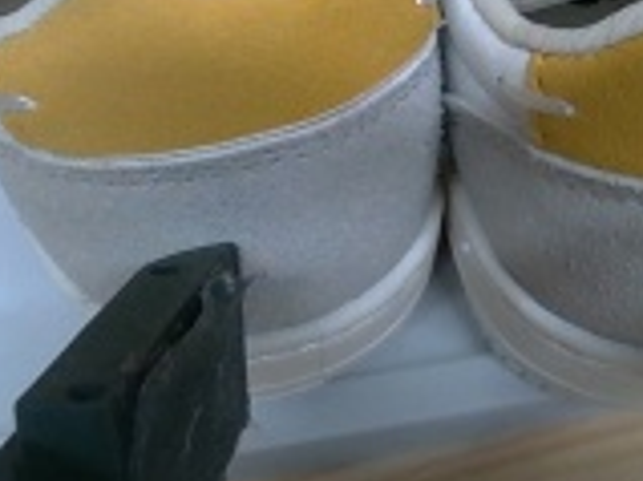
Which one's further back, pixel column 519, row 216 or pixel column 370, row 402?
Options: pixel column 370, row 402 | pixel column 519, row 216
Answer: pixel column 370, row 402
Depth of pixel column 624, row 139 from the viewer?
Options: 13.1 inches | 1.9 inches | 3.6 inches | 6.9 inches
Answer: 3.6 inches
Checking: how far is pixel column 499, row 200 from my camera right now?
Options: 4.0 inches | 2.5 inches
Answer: 4.0 inches
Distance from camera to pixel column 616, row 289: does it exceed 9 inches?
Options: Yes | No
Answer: No
